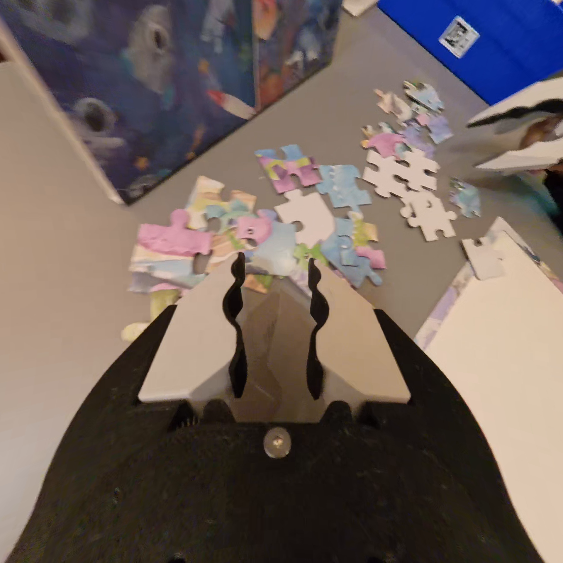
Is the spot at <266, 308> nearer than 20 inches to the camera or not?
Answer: yes
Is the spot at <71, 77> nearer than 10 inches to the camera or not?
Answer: yes
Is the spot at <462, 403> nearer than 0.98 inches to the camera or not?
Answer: no
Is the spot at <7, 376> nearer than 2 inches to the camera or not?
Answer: no
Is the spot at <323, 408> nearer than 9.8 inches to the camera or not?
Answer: yes
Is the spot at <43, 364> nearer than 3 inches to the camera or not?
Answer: no
